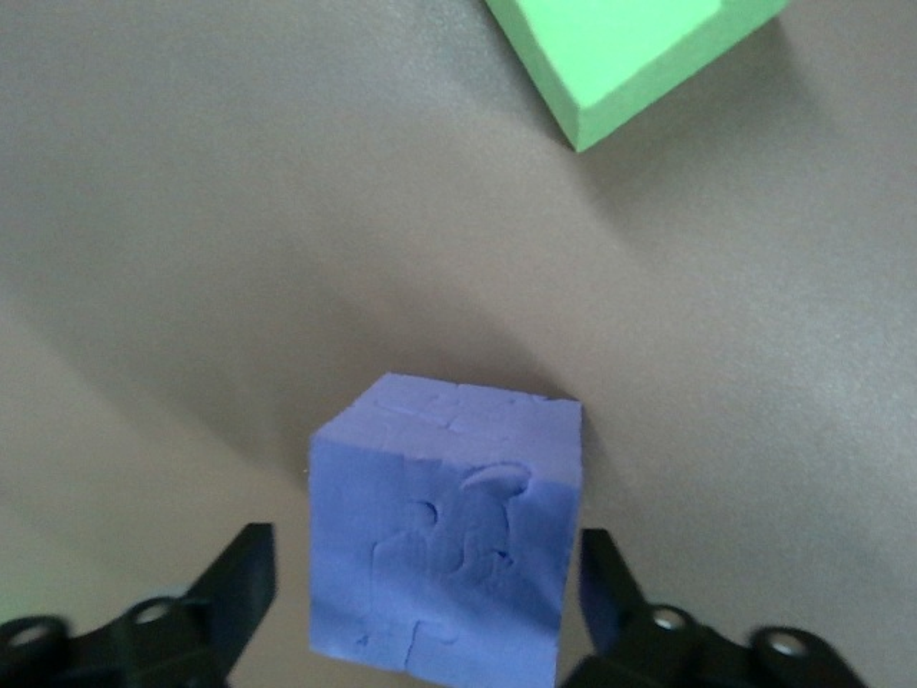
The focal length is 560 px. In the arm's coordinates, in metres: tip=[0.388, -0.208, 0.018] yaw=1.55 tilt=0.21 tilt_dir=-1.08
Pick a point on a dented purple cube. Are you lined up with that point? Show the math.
Dented purple cube: pixel (444, 529)
Where the gripper would land: (428, 560)
Gap right in the picture ≈ 0.013 m
Gap up in the picture ≈ 0.029 m
Picture right, in the arm's axes = (cos(yaw), sin(yaw)) = (cos(1.55), sin(1.55)) = (0.021, 1.000)
Picture up, in the arm's axes = (-sin(yaw), cos(yaw)) = (-1.000, 0.021)
Move = gap right × picture right + gap up × picture up = 0.013 × (0.021, 1.000) + 0.029 × (-1.000, 0.021) = (-0.029, 0.014) m
Target = tip + move = (0.388, -0.208) + (-0.029, 0.014) = (0.359, -0.194) m
Length of the move = √((-0.029)² + 0.014²) = 0.032 m
Lined up (within 0.02 m)? 0.032 ≥ 0.02, so no
